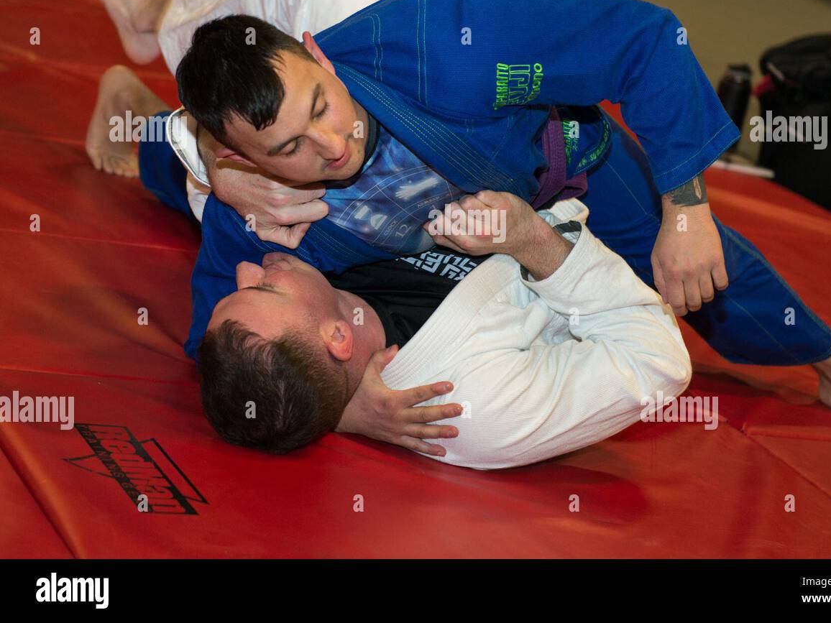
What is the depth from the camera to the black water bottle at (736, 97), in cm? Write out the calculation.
Edge pixels: (746, 63), (731, 119)
Real span across the line of sight ≈ 28.5 cm
Span in pixels = √((746 − 731)² + (119 − 63)²) = 58 px
Focal length ≈ 980 px
Distance = focal length × real span / span in pixels = 980 × 28.5 / 58 = 481.6 cm
